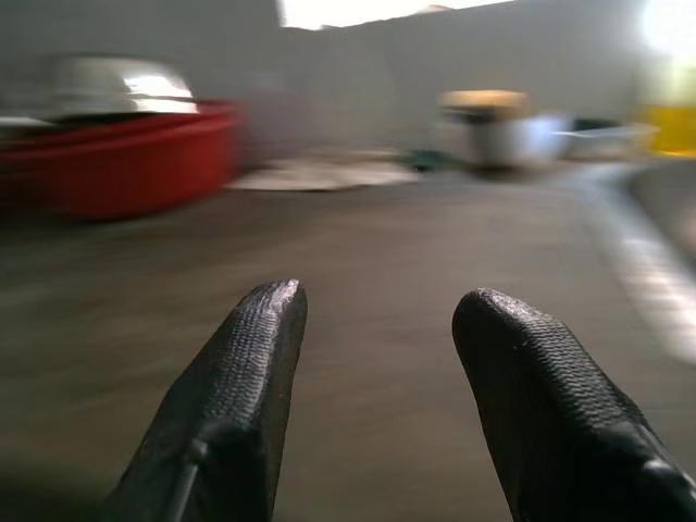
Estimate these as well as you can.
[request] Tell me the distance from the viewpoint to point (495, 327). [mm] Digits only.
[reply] 83
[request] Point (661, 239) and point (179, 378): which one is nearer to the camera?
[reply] point (179, 378)
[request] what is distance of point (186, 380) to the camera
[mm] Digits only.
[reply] 64
